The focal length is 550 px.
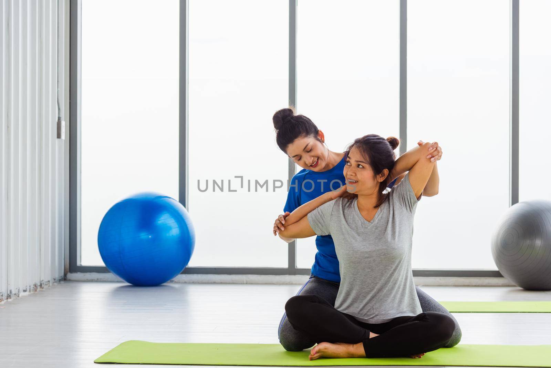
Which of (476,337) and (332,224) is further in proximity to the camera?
(476,337)

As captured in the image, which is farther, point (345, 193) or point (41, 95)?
point (41, 95)

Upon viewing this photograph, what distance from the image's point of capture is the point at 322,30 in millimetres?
4445

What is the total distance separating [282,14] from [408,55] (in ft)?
3.48

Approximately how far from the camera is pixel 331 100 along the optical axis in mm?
4434

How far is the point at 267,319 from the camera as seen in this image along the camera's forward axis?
9.89ft

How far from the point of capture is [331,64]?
4.44 metres

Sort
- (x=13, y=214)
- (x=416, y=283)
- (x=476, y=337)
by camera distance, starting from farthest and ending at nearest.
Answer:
(x=416, y=283)
(x=13, y=214)
(x=476, y=337)

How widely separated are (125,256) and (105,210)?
836mm

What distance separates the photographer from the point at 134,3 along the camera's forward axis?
14.9ft

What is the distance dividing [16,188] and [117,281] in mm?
1135

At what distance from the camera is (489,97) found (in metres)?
4.37

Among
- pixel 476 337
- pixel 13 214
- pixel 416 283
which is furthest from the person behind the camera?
pixel 416 283

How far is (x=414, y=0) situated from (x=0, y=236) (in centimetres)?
346

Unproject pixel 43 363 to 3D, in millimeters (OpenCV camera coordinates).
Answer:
(-892, 690, 2125)

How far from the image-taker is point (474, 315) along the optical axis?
10.1 ft

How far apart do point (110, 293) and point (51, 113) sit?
4.82ft

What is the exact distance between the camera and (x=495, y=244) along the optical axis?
3.94 metres

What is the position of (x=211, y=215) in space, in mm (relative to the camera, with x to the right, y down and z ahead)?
(-523, 254, 4500)

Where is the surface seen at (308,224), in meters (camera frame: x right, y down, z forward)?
(0.13, 0.16, 2.16)

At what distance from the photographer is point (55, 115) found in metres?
4.31

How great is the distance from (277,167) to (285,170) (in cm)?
7
